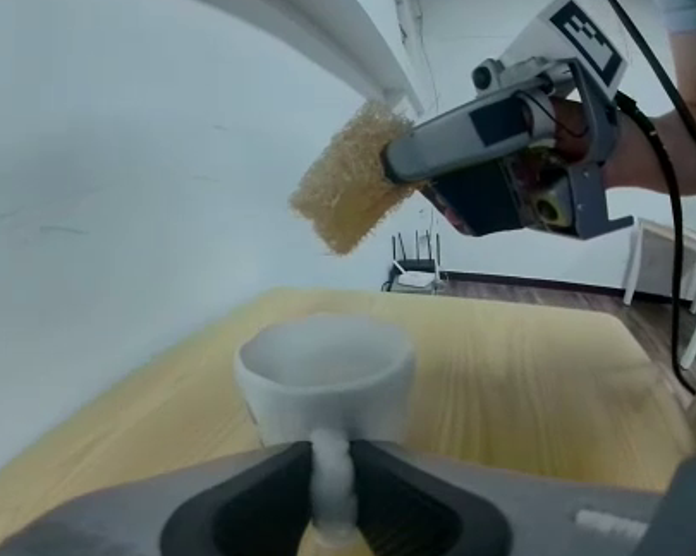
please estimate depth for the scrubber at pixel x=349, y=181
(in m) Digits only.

0.140

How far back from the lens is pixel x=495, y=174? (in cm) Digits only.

16.9

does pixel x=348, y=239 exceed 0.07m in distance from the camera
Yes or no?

yes

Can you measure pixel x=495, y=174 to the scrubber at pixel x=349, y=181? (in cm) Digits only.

10.8

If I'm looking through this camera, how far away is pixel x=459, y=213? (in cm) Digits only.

18.6

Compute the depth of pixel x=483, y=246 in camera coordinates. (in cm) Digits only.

228.6

